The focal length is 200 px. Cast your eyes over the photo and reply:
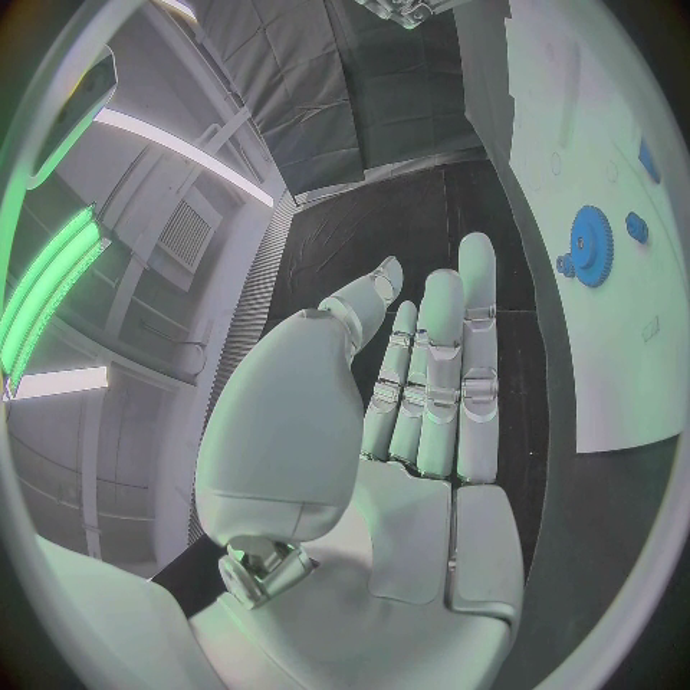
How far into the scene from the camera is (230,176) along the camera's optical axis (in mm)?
1280

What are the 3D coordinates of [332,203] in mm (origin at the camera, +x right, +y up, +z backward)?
(-110, 792, -1225)

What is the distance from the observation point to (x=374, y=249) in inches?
36.40

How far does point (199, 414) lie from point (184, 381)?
37.6cm

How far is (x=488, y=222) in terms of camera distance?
697mm

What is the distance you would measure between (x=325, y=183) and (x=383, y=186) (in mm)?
436

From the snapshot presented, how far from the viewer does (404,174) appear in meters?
1.011

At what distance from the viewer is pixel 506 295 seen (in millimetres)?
596

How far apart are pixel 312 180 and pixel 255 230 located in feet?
2.637

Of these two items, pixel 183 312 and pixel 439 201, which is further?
pixel 183 312

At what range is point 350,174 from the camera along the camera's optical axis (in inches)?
44.85

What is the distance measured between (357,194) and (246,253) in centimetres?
109.7

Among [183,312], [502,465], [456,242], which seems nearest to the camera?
[502,465]

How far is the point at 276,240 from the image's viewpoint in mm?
1406

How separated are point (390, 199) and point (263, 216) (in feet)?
4.529

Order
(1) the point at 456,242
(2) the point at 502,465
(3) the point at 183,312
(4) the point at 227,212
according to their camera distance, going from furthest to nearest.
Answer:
(4) the point at 227,212, (3) the point at 183,312, (1) the point at 456,242, (2) the point at 502,465

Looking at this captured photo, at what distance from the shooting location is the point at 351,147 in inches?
38.81

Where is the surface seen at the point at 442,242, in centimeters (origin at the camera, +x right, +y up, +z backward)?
(41.5, 37.0, -77.1)

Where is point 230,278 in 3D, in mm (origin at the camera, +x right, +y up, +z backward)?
(-1074, 497, -1563)

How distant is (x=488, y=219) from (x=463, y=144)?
0.493 m

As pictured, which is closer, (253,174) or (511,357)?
(511,357)

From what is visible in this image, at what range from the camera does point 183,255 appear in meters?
1.429
